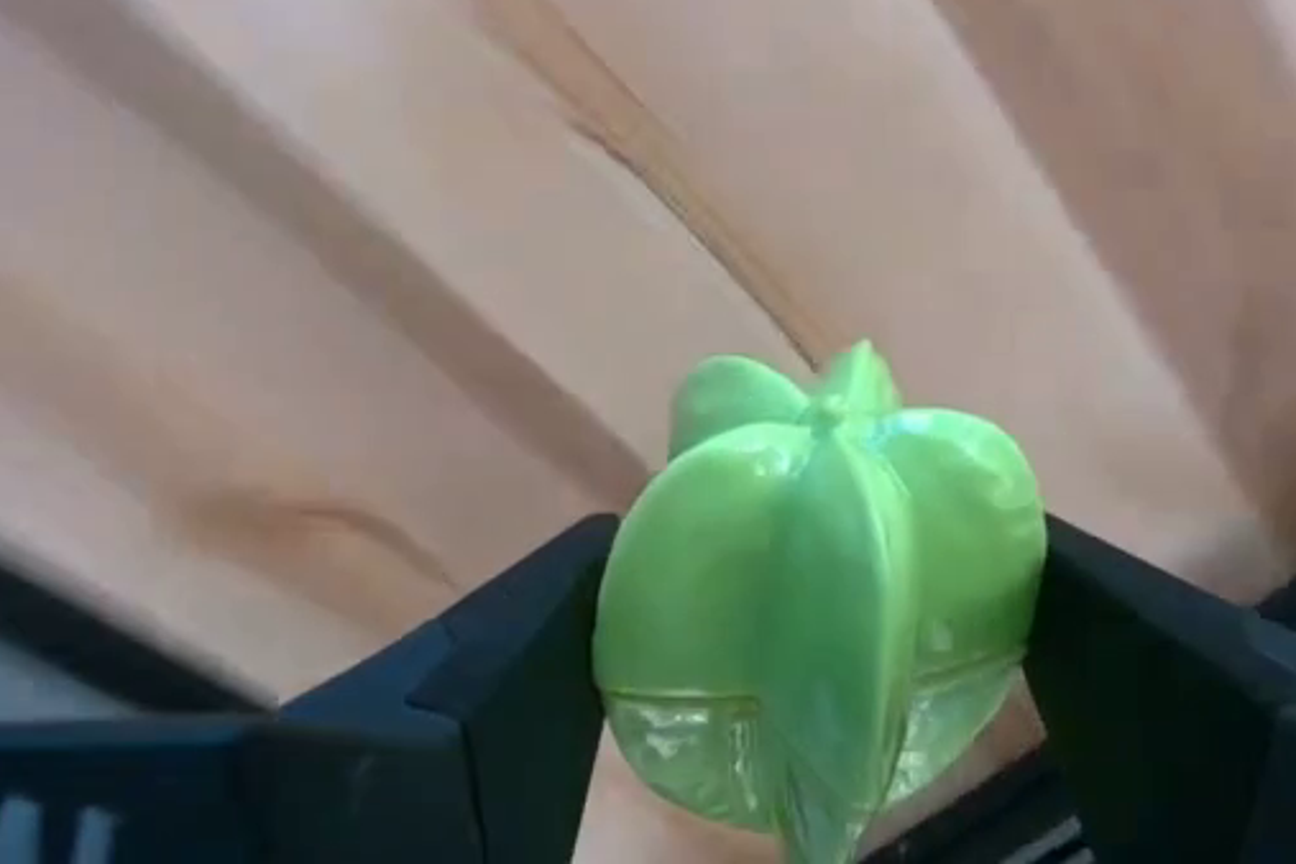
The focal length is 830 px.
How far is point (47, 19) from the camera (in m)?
0.112
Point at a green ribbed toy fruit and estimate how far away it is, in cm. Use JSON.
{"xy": [819, 594], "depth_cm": 8.3}
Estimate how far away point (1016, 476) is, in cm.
8.9
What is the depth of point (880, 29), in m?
0.127
